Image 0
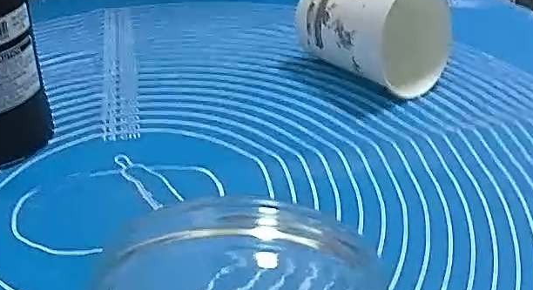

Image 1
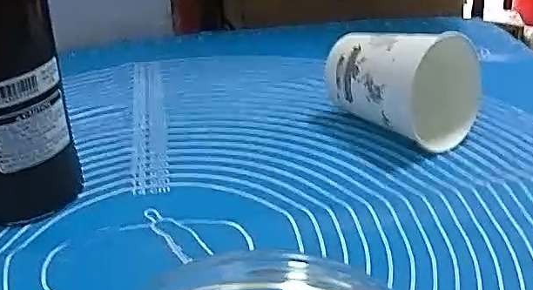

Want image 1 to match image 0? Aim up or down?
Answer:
down
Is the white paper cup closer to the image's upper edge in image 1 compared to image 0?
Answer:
no
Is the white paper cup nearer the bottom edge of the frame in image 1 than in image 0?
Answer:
yes
